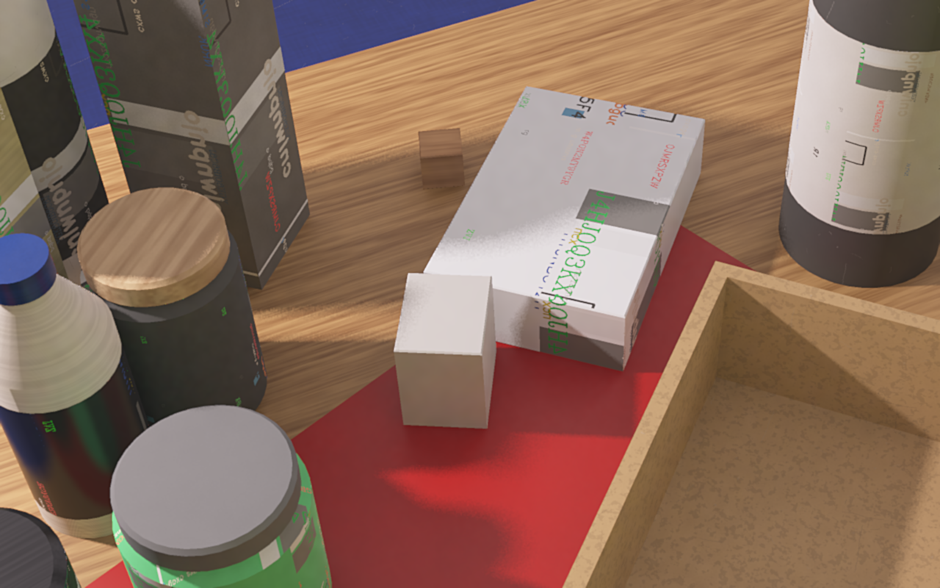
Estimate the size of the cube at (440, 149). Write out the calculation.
Physical size ≈ 3.4 cm
Edge pixels: (439, 129), (443, 186)
Size in pixels = sqrt((443 - 439)^2 + (186 - 129)^2) = 57 px
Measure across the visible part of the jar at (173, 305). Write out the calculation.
Physical size ≈ 6.5 cm
Edge pixels: (113, 320), (246, 289)
Size in pixels = sqrt((246 - 113)^2 + (320 - 289)^2) = 137 px
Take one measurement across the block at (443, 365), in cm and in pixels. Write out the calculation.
Physical size ≈ 7.5 cm
Edge pixels: (441, 425), (448, 275)
Size in pixels = sqrt((448 - 441)^2 + (425 - 275)^2) = 150 px
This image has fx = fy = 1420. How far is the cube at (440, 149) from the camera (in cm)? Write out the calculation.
Depth = focal length * physical size / size in pixels = 1420 * 3.4 / 57 = 84.7 cm
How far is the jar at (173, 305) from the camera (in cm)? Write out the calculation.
Depth = focal length * physical size / size in pixels = 1420 * 6.5 / 137 = 67.4 cm
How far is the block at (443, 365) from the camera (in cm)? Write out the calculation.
Depth = focal length * physical size / size in pixels = 1420 * 7.5 / 150 = 71.0 cm
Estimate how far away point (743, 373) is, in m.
0.713
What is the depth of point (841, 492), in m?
0.670
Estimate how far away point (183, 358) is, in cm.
66.4
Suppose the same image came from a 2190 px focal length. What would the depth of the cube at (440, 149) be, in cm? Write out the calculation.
Depth = focal length * physical size / size in pixels = 2190 * 3.4 / 57 = 130.6 cm
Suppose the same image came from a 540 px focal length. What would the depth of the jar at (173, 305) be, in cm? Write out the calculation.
Depth = focal length * physical size / size in pixels = 540 * 6.5 / 137 = 25.6 cm
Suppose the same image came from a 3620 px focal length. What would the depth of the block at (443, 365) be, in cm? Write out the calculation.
Depth = focal length * physical size / size in pixels = 3620 * 7.5 / 150 = 181.0 cm
